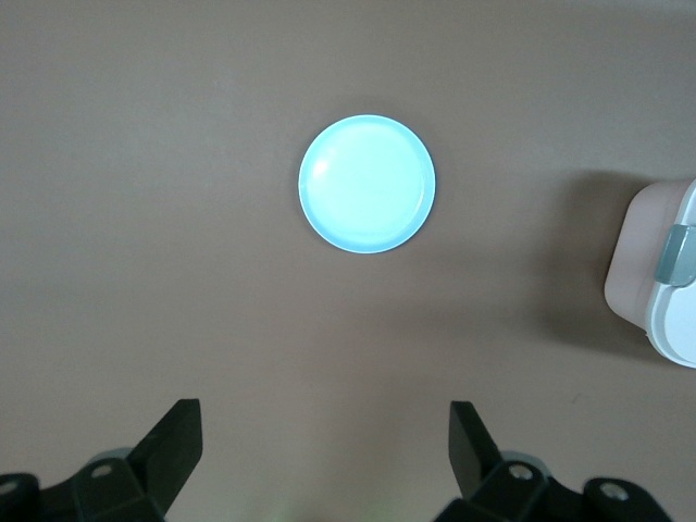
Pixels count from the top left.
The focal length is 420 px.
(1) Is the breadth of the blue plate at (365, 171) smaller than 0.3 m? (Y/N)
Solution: Y
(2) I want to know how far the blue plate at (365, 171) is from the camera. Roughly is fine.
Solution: Approx. 0.58 m
